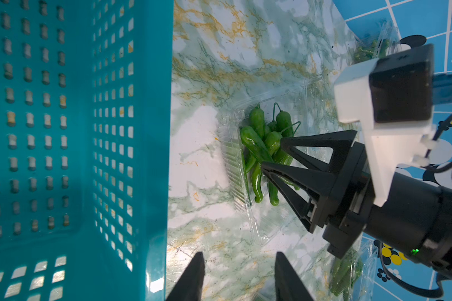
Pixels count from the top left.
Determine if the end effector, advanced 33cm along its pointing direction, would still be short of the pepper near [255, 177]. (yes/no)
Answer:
no
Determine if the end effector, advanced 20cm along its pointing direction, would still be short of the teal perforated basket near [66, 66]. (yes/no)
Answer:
no
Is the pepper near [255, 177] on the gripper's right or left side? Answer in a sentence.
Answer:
Compared with the jaws, the pepper near [255, 177] is off to the right.
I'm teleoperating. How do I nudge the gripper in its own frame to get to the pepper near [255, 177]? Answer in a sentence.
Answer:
The hand-frame displacement from the fingertips to the pepper near [255, 177] is 3.0cm right, 5.7cm down and 16.4cm forward.
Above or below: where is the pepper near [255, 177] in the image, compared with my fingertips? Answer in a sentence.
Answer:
The pepper near [255, 177] appears above the fingertips in the image.
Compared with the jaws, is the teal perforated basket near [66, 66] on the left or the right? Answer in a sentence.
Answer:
For alignment with the teal perforated basket near [66, 66], the direction of travel is left.
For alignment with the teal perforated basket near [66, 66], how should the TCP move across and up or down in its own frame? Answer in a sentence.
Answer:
Aligning the claw with the teal perforated basket near [66, 66] in the tool frame takes 13.4cm left and 8.1cm up.
